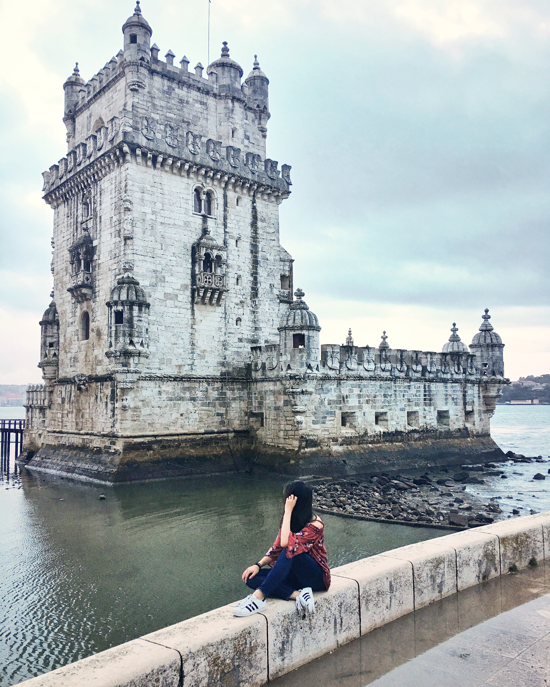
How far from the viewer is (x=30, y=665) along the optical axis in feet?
24.9

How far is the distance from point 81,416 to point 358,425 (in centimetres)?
1193

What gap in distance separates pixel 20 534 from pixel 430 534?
10395mm

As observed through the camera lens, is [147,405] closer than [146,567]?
No

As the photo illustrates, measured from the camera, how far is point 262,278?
26.1m

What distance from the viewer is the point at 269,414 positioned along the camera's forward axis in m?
23.4

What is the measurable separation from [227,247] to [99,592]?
17153 millimetres

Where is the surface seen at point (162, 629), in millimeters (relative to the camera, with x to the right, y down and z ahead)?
(-973, 2474, 4836)

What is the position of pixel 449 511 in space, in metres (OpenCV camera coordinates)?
(5.16, 4.97, 16.56)

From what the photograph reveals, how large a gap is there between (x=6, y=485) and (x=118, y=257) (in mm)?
10191

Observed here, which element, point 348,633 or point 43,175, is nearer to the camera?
point 348,633

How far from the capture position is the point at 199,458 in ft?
75.3

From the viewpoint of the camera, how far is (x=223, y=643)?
172 inches

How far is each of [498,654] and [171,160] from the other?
21.7 meters

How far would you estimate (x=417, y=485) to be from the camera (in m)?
20.8

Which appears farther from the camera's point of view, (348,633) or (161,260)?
(161,260)

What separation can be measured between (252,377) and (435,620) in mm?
19205

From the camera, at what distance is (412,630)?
5.48m

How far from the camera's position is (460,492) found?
19.8 metres

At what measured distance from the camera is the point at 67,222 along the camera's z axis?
26.4m

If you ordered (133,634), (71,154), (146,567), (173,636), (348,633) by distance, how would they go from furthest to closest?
(71,154) → (146,567) → (133,634) → (348,633) → (173,636)

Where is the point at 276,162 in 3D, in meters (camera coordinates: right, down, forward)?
(0.06, -8.76, 27.08)

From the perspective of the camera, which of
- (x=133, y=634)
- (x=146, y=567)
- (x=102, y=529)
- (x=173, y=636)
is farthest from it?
(x=102, y=529)
